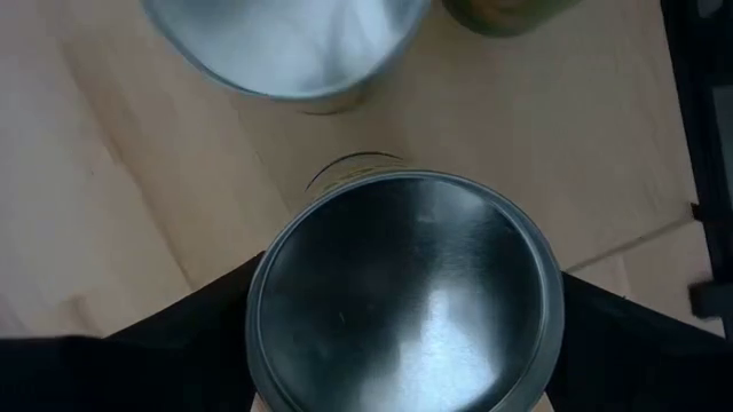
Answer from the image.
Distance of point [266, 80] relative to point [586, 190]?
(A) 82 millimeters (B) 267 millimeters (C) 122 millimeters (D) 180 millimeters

(D)

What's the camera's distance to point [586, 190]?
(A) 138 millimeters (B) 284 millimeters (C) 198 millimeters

(C)

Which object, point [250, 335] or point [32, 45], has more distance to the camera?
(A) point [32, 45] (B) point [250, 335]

(A)

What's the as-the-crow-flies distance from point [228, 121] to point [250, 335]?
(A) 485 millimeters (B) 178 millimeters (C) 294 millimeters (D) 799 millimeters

(B)

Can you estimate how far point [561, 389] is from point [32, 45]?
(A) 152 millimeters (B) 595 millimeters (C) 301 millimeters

(C)

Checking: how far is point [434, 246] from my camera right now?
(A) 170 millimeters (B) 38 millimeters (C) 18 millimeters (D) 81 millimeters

(D)

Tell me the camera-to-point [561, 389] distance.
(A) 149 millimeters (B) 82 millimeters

(B)

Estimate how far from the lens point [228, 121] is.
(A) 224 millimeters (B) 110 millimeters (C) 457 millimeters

(A)

